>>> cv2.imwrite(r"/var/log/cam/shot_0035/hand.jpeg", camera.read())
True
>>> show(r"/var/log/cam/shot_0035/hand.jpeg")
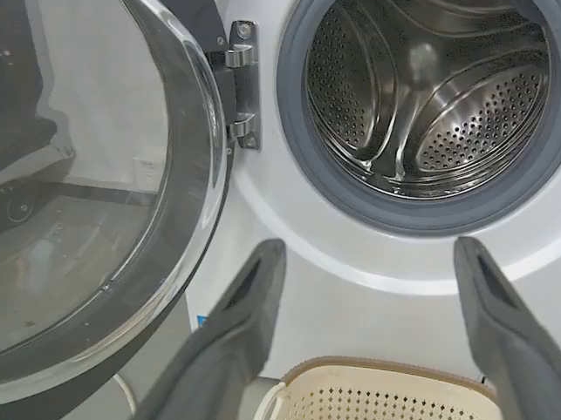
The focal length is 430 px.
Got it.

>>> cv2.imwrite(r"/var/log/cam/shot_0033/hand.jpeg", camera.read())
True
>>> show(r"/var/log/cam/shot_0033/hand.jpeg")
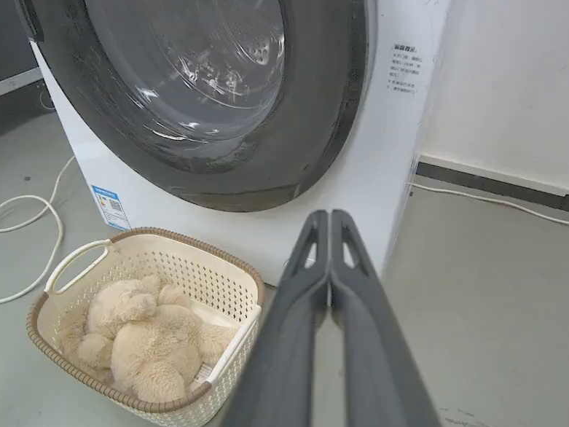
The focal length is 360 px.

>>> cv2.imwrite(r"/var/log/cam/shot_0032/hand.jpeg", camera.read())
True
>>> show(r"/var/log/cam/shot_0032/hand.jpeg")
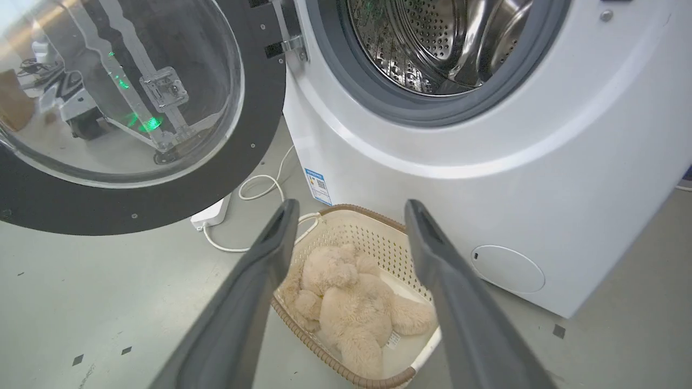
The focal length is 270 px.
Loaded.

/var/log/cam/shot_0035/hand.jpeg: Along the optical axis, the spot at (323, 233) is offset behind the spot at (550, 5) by 8 in.
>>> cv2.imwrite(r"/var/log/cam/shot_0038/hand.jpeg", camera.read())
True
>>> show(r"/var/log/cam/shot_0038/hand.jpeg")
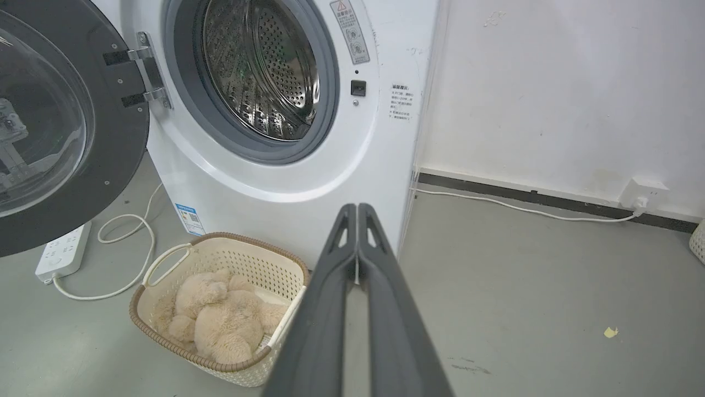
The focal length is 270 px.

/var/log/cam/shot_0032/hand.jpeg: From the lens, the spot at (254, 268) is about 3 in away.
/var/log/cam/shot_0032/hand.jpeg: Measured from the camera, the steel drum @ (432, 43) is 26 in away.
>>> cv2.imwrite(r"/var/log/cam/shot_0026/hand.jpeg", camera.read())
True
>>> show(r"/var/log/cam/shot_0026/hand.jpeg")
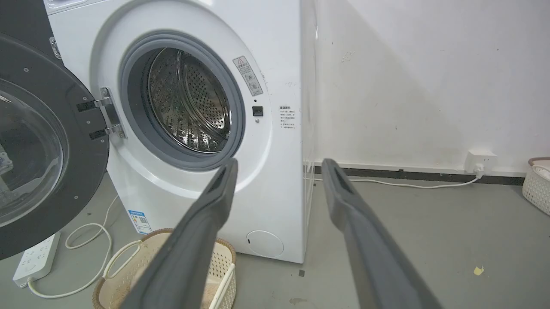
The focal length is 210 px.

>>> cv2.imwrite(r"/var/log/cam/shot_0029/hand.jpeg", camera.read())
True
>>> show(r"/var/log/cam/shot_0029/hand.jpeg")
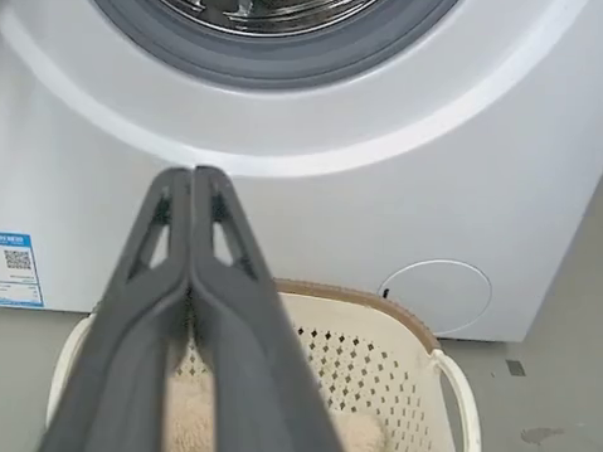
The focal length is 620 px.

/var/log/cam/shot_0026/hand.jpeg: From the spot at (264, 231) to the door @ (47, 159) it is 21 in.
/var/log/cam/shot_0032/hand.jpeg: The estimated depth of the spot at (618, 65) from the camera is 9 in.
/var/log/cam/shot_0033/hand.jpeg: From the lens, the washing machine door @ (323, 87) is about 14 in away.
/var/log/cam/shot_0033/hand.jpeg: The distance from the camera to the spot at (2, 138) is 47 in.
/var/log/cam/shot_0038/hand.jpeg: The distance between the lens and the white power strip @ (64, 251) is 29 in.
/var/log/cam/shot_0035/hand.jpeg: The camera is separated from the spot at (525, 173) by 18 in.
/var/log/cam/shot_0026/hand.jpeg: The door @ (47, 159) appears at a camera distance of 18 in.
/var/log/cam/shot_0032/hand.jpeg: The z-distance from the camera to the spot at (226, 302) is 3 in.
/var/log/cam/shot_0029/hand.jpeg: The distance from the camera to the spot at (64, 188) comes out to 22 in.
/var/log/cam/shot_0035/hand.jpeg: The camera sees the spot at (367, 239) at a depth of 22 in.
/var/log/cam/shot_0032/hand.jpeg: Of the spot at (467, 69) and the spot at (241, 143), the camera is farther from the spot at (467, 69).
